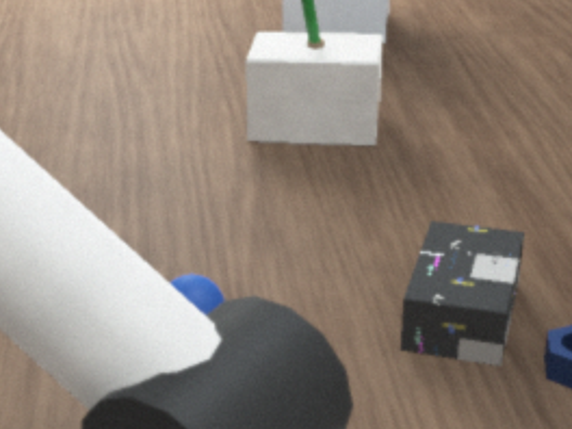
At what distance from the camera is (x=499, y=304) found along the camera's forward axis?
2.376 feet

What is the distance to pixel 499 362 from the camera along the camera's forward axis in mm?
733

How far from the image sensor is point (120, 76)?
117.0 cm

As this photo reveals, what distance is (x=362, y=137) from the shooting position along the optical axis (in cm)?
101.3

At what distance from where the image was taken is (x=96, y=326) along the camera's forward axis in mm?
295

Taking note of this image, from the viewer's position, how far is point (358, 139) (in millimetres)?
1015

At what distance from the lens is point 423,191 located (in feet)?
3.09

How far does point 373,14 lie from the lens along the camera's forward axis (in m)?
1.22
